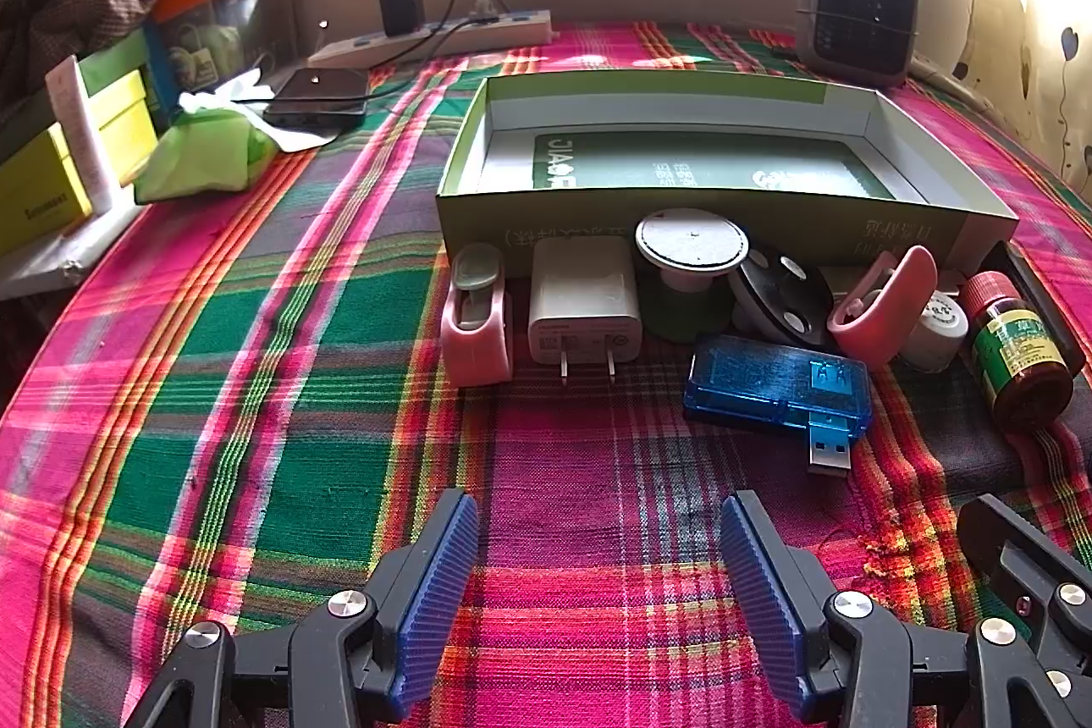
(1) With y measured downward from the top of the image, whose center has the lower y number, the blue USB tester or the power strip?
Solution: the power strip
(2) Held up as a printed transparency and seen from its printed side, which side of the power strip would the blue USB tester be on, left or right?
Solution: right
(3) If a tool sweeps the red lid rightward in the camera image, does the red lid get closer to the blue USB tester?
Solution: no
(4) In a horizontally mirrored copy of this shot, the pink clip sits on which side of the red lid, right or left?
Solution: right
